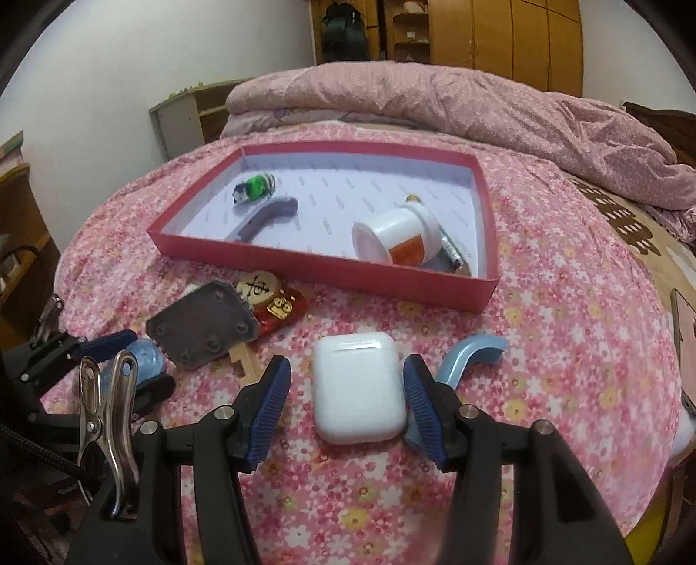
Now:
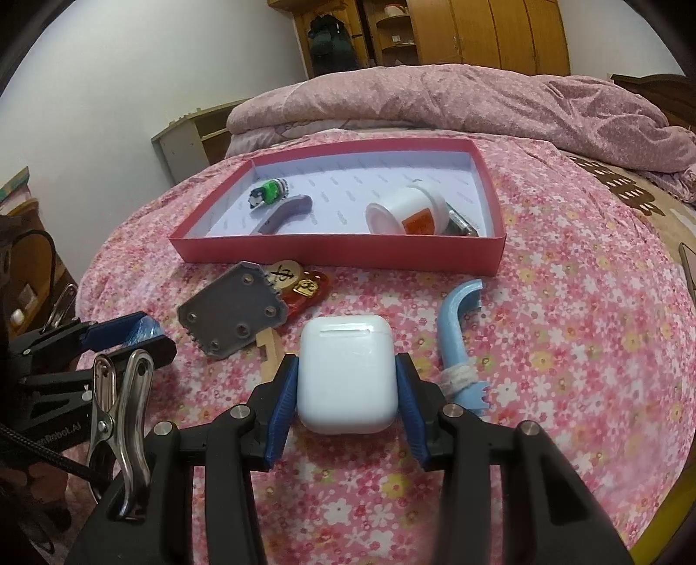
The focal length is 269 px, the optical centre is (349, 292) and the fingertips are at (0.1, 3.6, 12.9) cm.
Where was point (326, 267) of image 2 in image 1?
[305, 284]
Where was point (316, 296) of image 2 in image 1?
[290, 317]
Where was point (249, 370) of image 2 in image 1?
[217, 386]
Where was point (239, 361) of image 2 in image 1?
[208, 376]
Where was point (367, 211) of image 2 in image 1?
[354, 230]
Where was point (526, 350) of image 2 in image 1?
[501, 398]
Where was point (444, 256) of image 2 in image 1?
[430, 290]
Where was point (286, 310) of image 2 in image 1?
[258, 328]
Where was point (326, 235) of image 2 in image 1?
[307, 254]
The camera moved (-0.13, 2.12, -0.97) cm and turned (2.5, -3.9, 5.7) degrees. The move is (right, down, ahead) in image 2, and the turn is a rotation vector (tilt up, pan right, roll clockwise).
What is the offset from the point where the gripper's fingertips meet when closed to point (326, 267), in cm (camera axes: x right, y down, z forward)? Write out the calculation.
In image 1: (305, 284)
Lens distortion: small
Without the rotation = (305, 284) rotated by (-2.5, 3.9, -5.7) degrees = (324, 299)
Disparity in y = 299 − 267 = 32 px
Pixels from centre = 299 − 292 = 7 px
Depth = (focal length × move down − pixels from centre × move ahead) ÷ disparity = (269 × 2.12 − 7 × (-0.97)) ÷ 32 = (570.28 − (-6.79)) ÷ 32 = 577.07 ÷ 32 = 18.0 cm
Right of the camera = (x − centre x) × depth ÷ focal length = (326 − 349) × 18.0 ÷ 269 = -1.5 cm
Down from the camera = (y − centre y) × depth ÷ focal length = (267 − 292) × 18.0 ÷ 269 = -1.7 cm
From the fingertips = (right, down, depth) − fingertips = (-1.5, -1.7, 18.0) − (0.1, 3.6, 12.9) = (-1.6, -5.3, 5.1) cm
Is that point where the fingertips would close? no
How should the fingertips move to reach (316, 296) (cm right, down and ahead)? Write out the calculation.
In image 1: (290, 317)
Lens distortion: small
Without the rotation = (290, 317) rotated by (-2.5, 3.9, -5.7) degrees = (312, 333)
Disparity in y = 333 − 296 = 37 px
Pixels from centre = 333 − 292 = 41 px
Depth = (focal length × move down − pixels from centre × move ahead) ÷ disparity = (269 × 2.12 − 41 × (-0.97)) ÷ 37 = (570.28 − (-39.77)) ÷ 37 = 610.05 ÷ 37 = 16.5 cm
Right of the camera = (x − centre x) × depth ÷ focal length = (316 − 349) × 16.5 ÷ 269 = -2.0 cm
Down from the camera = (y − centre y) × depth ÷ focal length = (296 − 292) × 16.5 ÷ 269 = 0.2 cm
From the fingertips = (right, down, depth) − fingertips = (-2.0, 0.2, 16.5) − (0.1, 3.6, 12.9) = (-2.1, -3.4, 3.6) cm
Is that point where the fingertips would close? no
